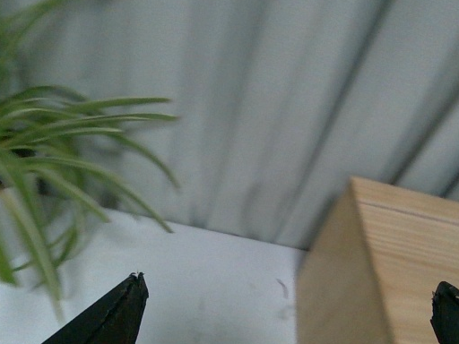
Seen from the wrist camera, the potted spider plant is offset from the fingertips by 263 mm left.
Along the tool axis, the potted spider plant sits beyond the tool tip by 309 mm.
